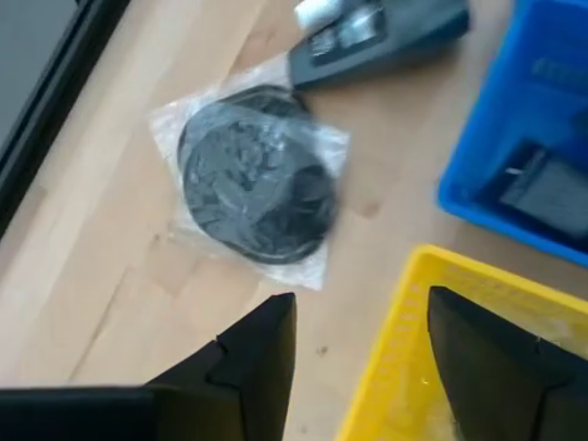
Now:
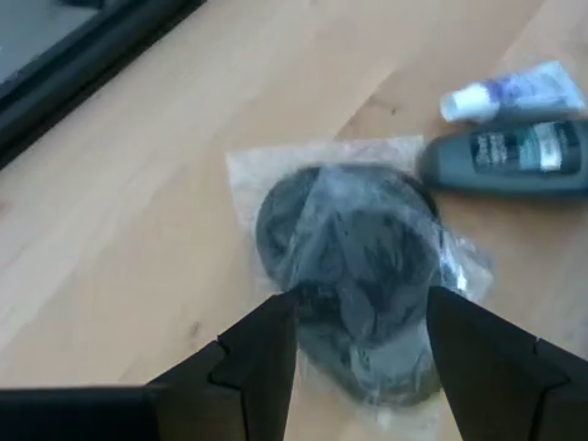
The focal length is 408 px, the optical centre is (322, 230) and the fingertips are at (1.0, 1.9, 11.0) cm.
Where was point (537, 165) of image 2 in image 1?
[356, 39]
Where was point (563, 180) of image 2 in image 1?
[381, 46]
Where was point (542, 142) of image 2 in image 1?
[358, 19]
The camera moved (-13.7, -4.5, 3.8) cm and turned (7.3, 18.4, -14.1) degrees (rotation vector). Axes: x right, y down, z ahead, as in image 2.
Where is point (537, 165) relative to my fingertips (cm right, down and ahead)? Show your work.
Match in image 1: (356, 39)
Lens distortion: small
Without the rotation = (356, 39) rotated by (-7.3, -18.4, 14.1) degrees = (264, 95)
Shift in x = 264 - 537 = -273 px
Pixels from centre = 264 - 322 = -58 px
Depth = (focal length × move right - pixels from centre × move ahead) / shift = (408 × (-13.7) - (-58) × 3.8) / (-273) = (-5589.6 - (-220.4)) / (-273) = -5369.2 / (-273) = 19.7 cm
Right of the camera = (x - centre x) × depth / focal length = (537 - 322) × 19.7 / 408 = 10.4 cm
Down from the camera = (y - centre y) × depth / focal length = (165 - 230) × 19.7 / 408 = -3.1 cm
From the fingertips = (right, down, depth) - fingertips = (10.4, -3.1, 19.7) - (1.0, 1.9, 11.0) = (9.4, -5.0, 8.7) cm
Is that point where the fingertips would close? no
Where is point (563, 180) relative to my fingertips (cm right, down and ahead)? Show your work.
Match in image 1: (381, 46)
Lens distortion: small
Without the rotation = (381, 46) rotated by (-7.3, -18.4, 14.1) degrees = (285, 110)
Shift in x = 285 - 563 = -278 px
Pixels from centre = 285 - 322 = -37 px
Depth = (focal length × move right - pixels from centre × move ahead) / shift = (408 × (-13.7) - (-37) × 3.8) / (-278) = (-5589.6 - (-140.6)) / (-278) = -5449 / (-278) = 19.6 cm
Right of the camera = (x - centre x) × depth / focal length = (563 - 322) × 19.6 / 408 = 11.6 cm
Down from the camera = (y - centre y) × depth / focal length = (180 - 230) × 19.6 / 408 = -2.4 cm
From the fingertips = (right, down, depth) - fingertips = (11.6, -2.4, 19.6) - (1.0, 1.9, 11.0) = (10.6, -4.3, 8.6) cm
Is that point where the fingertips would close? no
